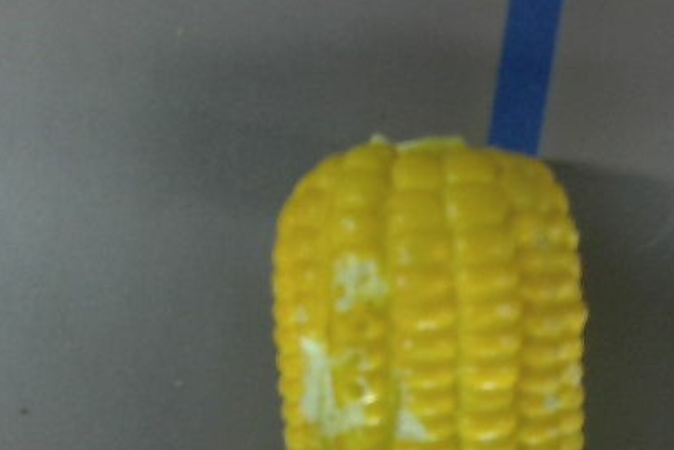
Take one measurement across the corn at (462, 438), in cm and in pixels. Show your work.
Actual size ≈ 4.5 cm
Endpoints: (287, 438), (581, 438)
Size in pixels = 581 − 287 = 294 px
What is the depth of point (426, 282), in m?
0.10
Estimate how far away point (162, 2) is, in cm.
14.6
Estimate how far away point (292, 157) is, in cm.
14.9
